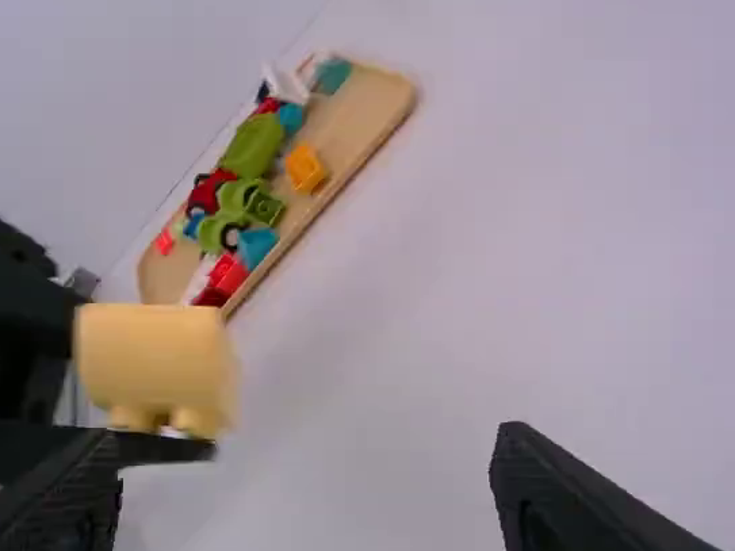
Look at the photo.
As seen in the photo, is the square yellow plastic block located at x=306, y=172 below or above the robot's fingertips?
above
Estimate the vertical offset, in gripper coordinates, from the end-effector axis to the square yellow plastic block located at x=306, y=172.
7.5 centimeters down
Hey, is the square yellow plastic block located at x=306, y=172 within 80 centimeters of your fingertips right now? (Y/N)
Y
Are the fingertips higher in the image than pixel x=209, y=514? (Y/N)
Y
